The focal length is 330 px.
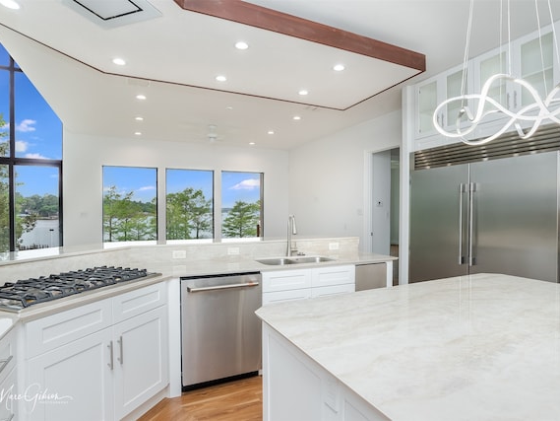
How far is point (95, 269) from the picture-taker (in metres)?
2.22

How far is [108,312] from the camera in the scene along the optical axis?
1790 mm

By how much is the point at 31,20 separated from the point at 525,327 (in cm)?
308

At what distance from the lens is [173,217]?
7.00 m

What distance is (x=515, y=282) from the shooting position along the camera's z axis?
6.00 ft

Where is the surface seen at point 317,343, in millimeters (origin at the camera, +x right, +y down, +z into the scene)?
(116, 409, 1004)

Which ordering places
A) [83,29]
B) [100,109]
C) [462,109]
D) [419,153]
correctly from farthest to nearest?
[100,109]
[419,153]
[83,29]
[462,109]

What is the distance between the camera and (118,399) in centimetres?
185

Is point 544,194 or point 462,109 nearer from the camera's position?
point 462,109

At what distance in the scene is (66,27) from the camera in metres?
2.18

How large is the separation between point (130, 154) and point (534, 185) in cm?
650

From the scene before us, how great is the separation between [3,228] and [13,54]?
364 cm

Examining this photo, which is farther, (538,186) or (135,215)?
(135,215)

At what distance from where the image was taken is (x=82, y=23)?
6.99 feet

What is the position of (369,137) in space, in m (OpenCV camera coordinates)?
(1.42, -1.15, 5.12)

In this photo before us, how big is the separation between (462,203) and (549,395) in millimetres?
2473

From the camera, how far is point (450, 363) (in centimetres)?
86

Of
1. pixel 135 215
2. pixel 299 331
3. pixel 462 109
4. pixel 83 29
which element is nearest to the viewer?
pixel 299 331

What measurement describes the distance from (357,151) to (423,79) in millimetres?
2082

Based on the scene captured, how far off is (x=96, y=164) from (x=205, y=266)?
196 inches

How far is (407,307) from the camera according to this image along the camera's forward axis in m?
1.37

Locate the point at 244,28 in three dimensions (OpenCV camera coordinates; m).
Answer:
(-0.23, -1.19, 2.15)

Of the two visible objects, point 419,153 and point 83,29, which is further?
point 419,153
